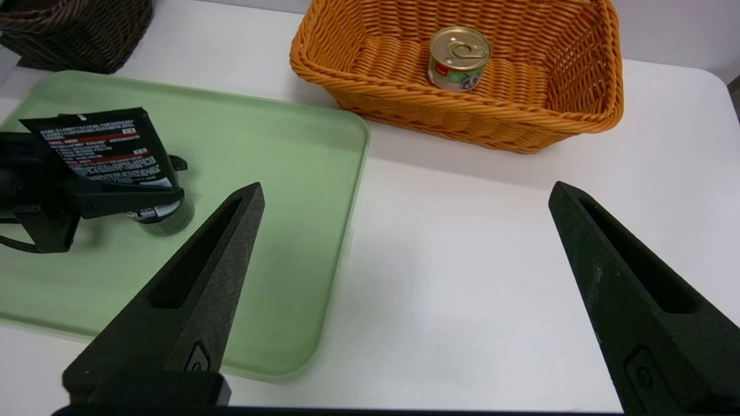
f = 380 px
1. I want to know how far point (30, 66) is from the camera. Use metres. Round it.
approx. 0.44 metres
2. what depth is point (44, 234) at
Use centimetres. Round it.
approx. 27 centimetres
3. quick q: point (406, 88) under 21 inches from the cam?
yes
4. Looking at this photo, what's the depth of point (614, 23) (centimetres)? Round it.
approx. 36 centimetres
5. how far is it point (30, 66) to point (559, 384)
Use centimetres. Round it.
approx. 65 centimetres
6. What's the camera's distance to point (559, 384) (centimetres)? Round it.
approx. 29 centimetres
